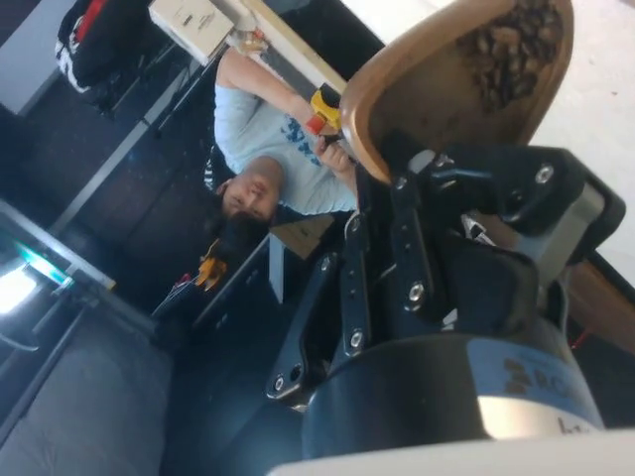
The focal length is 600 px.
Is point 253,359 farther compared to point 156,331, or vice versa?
point 156,331

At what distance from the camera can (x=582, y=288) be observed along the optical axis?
3.820 ft

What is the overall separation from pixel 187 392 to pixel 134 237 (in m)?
1.403

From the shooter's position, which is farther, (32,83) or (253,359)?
(32,83)

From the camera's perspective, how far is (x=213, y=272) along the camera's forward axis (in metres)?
3.191

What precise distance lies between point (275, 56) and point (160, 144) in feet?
10.840

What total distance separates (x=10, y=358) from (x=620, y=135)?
3356 mm

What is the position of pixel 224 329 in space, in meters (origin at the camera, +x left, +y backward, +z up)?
(0.670, -4.263, -0.572)

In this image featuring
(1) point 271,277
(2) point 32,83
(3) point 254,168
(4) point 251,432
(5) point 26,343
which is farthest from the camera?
(2) point 32,83

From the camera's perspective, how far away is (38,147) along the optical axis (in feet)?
14.455

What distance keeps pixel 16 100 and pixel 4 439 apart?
8.594 ft

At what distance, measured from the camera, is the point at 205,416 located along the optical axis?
3410mm

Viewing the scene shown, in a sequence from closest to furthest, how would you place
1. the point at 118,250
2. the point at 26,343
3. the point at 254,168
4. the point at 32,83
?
the point at 254,168 → the point at 26,343 → the point at 32,83 → the point at 118,250

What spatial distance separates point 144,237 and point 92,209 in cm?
42.5

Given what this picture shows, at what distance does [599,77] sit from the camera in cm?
44.7

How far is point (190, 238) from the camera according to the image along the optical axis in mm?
4777

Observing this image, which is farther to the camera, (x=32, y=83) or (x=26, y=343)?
(x=32, y=83)

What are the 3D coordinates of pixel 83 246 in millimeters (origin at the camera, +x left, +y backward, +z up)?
(1797, -4630, 19)

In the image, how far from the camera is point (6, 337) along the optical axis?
318.2 cm

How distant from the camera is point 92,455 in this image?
2.976 metres

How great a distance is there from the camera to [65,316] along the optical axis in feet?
13.575

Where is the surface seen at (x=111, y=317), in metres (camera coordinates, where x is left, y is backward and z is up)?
(1.567, -4.573, -0.520)

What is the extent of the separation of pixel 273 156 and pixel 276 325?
1763 millimetres
